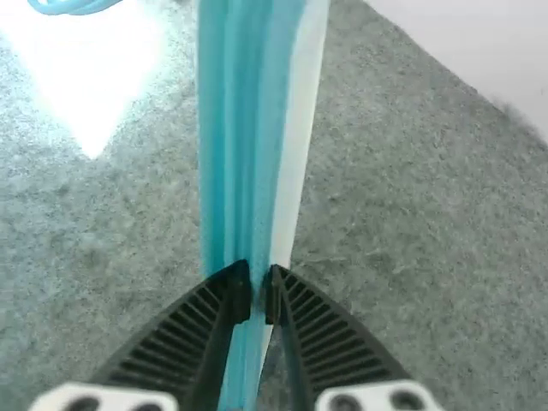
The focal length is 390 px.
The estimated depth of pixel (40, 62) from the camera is 34 centimetres.
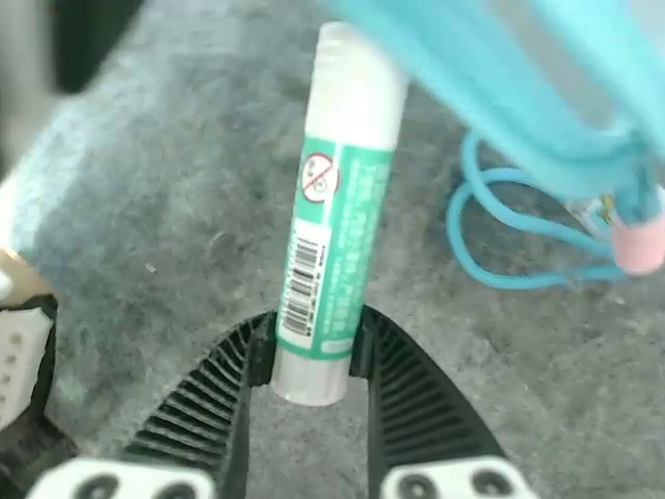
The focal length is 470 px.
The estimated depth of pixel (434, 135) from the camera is 20 centimetres.
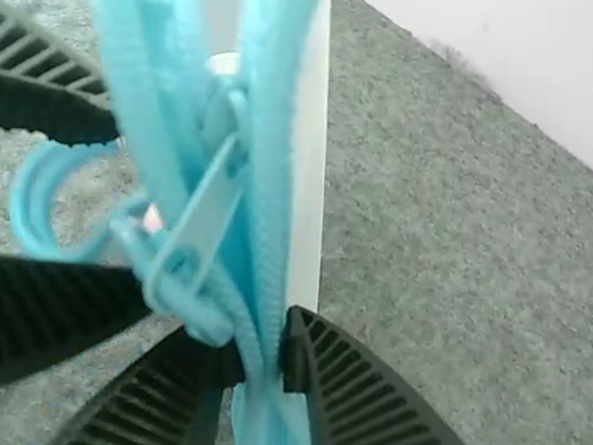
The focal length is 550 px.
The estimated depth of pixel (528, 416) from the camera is 28 centimetres.
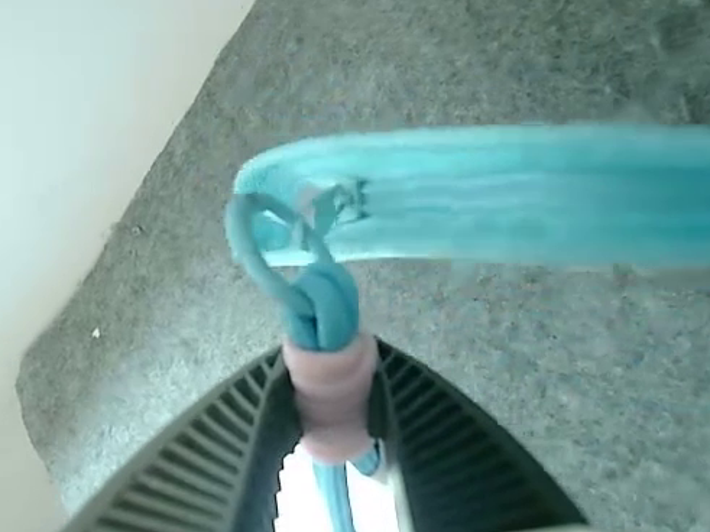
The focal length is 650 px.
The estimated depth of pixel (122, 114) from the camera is 50 centimetres.
